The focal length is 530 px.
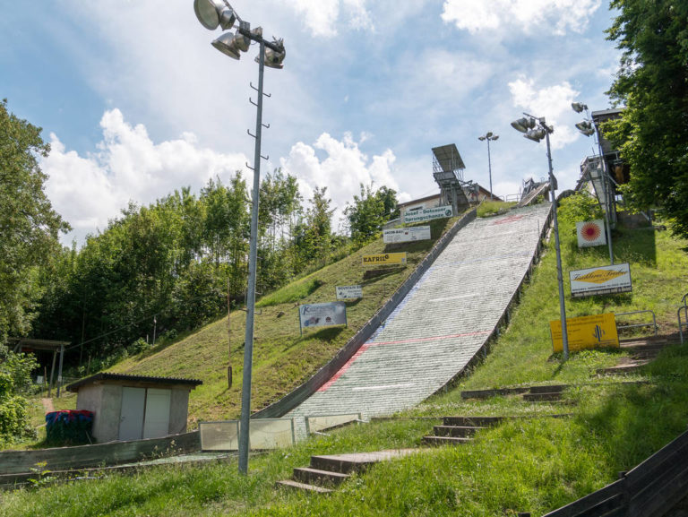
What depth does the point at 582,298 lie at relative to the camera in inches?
1004

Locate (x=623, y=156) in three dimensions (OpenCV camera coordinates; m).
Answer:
(9.35, -3.42, 17.66)

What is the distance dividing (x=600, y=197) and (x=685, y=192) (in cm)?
2217

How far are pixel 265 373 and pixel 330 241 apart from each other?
4079 cm

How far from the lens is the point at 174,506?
811cm

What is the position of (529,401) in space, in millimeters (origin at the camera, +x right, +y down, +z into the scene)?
(4645, 3582, 13164)

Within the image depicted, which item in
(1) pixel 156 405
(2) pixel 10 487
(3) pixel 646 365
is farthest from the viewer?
(1) pixel 156 405

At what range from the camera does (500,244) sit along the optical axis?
126ft

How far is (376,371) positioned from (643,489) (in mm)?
17935

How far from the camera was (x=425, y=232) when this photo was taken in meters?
45.2

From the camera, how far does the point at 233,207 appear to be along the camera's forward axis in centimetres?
5750

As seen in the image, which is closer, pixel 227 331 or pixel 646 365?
pixel 646 365

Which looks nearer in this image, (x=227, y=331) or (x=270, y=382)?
(x=270, y=382)

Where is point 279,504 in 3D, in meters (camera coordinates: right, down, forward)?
(-0.88, 3.37, 7.23)

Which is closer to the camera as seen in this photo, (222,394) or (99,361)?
(222,394)

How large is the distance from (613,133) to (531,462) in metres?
15.6

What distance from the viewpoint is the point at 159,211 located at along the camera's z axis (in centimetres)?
5603

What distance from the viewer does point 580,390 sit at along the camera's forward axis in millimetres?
11781

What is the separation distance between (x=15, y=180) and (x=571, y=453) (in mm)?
26338

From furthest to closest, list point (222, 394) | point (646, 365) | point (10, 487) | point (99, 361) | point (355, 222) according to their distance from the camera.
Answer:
point (355, 222)
point (99, 361)
point (222, 394)
point (646, 365)
point (10, 487)

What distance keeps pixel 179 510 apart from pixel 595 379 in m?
10.9

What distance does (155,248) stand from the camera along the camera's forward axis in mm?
53062

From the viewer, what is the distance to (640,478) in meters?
5.85
